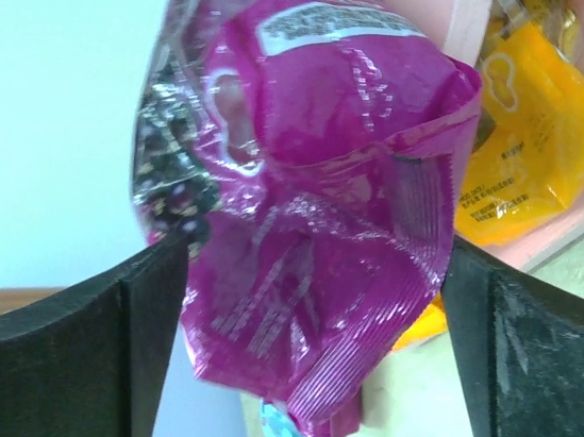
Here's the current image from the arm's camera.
<question>Approach-axis distance from fingertips to the magenta bag @ (310, 110), please. In cm, please.</question>
<answer>about 1.0 cm</answer>
